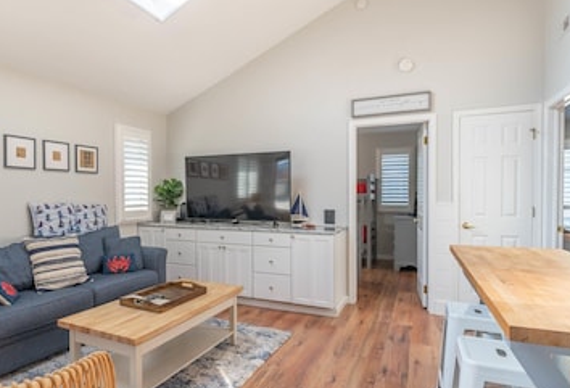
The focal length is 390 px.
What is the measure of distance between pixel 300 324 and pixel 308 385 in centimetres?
118

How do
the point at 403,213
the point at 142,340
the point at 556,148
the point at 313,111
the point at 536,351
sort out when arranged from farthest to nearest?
the point at 403,213 > the point at 313,111 > the point at 556,148 > the point at 142,340 > the point at 536,351

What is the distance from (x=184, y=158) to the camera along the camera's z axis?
508 centimetres

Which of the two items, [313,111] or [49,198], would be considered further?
[313,111]

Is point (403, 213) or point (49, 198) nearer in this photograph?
point (49, 198)

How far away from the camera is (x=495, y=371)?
1.53m

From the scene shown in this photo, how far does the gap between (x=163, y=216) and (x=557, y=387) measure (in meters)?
4.13

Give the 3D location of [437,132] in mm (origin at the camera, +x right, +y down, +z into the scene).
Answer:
(1437, -594, 4227)

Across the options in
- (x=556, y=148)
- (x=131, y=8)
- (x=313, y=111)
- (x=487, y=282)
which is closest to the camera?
(x=487, y=282)

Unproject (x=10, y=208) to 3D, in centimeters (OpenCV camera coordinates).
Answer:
(-247, 13, 313)

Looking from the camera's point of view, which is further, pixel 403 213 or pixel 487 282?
pixel 403 213

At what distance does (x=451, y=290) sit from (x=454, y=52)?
2.32 metres

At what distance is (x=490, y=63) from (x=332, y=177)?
5.79ft

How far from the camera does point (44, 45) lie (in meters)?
3.06

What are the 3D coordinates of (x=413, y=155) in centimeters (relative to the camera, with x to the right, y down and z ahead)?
(196, -61, 681)

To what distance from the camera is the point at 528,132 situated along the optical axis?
13.1ft

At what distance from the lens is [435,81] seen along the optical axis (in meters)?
4.24

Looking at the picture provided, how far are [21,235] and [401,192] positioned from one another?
5646 millimetres

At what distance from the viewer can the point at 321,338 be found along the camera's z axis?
11.0 ft

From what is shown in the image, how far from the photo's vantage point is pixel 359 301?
4575 mm

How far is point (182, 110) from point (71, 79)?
165 centimetres

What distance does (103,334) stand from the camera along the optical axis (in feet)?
6.47

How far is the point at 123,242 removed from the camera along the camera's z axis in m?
3.70
